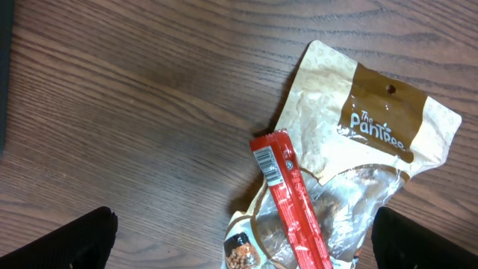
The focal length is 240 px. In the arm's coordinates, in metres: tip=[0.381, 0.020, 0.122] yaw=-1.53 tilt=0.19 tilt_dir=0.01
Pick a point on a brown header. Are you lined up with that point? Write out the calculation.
Brown header: at (382, 109)
Spot straight below the gripper: (238, 135)
Error right in the image ≈ 0.116 m
Error up in the image ≈ 0.027 m
Image right, in the arm's axes = (cos(yaw), sin(yaw)) = (cos(-1.53), sin(-1.53)) = (0.041, -0.999)
Image up, in the arm's axes = (-sin(yaw), cos(yaw)) = (0.999, 0.041)
Move = error right * image right + error up * image up = 0.116 * (0.041, -0.999) + 0.027 * (0.999, 0.041) = (0.032, -0.115) m
Goal = tip + move = (0.381, 0.020) + (0.032, -0.115) = (0.413, -0.095) m
Length of the move = sqrt(0.032^2 + (-0.115)^2) = 0.119 m
Lined up (within 0.02 m)? 0.119 >= 0.02, so no
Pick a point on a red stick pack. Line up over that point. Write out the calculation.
Red stick pack: at (272, 149)
Spot straight below the gripper: (238, 135)
Error right in the image ≈ 0.029 m
Error up in the image ≈ -0.006 m
Image right, in the arm's axes = (cos(yaw), sin(yaw)) = (cos(-1.53), sin(-1.53)) = (0.041, -0.999)
Image up, in the arm's axes = (-sin(yaw), cos(yaw)) = (0.999, 0.041)
Move = error right * image right + error up * image up = 0.029 * (0.041, -0.999) + (-0.006) * (0.999, 0.041) = (-0.005, -0.029) m
Goal = tip + move = (0.381, 0.020) + (-0.005, -0.029) = (0.376, -0.009) m
Length of the move = sqrt((-0.005)^2 + (-0.029)^2) = 0.029 m
Lined up before the move (within 0.02 m)? 0.029 >= 0.02, so no
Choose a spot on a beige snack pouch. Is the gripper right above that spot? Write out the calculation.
Beige snack pouch: at (372, 130)
Spot straight below the gripper: (238, 135)
Error right in the image ≈ 0.107 m
Error up in the image ≈ 0.012 m
Image right, in the arm's axes = (cos(yaw), sin(yaw)) = (cos(-1.53), sin(-1.53)) = (0.041, -0.999)
Image up, in the arm's axes = (-sin(yaw), cos(yaw)) = (0.999, 0.041)
Move = error right * image right + error up * image up = 0.107 * (0.041, -0.999) + 0.012 * (0.999, 0.041) = (0.016, -0.106) m
Goal = tip + move = (0.381, 0.020) + (0.016, -0.106) = (0.397, -0.086) m
Length of the move = sqrt(0.016^2 + (-0.106)^2) = 0.107 m
Lined up (within 0.02 m)? 0.107 >= 0.02, so no
